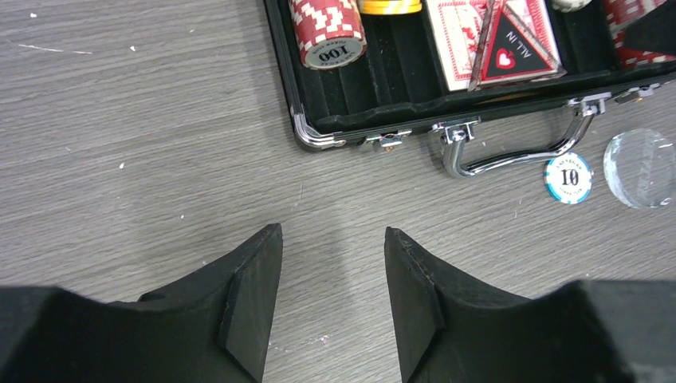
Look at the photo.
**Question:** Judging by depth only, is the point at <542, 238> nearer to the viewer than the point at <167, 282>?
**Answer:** No

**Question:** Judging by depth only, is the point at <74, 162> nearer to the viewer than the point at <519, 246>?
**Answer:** Yes

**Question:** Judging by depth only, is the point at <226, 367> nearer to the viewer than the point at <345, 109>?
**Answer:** Yes

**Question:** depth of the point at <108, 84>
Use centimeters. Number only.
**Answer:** 20.4

